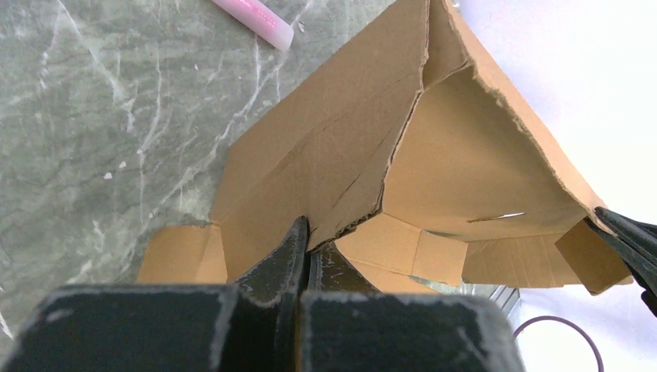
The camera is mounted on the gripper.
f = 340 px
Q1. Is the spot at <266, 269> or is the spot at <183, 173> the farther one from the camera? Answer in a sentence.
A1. Depth comparison of the spot at <266, 269> and the spot at <183, 173>: the farther is the spot at <183, 173>.

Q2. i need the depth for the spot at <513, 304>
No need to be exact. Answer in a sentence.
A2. From where the picture was taken, the spot at <513, 304> is about 65cm away.

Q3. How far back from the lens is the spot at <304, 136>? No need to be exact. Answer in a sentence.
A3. The depth of the spot at <304, 136> is 16cm.

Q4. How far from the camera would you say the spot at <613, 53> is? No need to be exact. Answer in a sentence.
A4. Seen from the camera, the spot at <613, 53> lies at a depth of 46cm.

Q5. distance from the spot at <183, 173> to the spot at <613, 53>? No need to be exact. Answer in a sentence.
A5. From the spot at <183, 173> to the spot at <613, 53> it is 57cm.

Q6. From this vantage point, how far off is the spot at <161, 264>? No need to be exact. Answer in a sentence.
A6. The estimated depth of the spot at <161, 264> from the camera is 22cm.

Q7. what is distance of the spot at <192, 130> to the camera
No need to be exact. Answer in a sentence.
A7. The camera sees the spot at <192, 130> at a depth of 24cm.

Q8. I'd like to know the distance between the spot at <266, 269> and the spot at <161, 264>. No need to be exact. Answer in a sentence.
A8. The real-world distance between the spot at <266, 269> and the spot at <161, 264> is approximately 16cm.

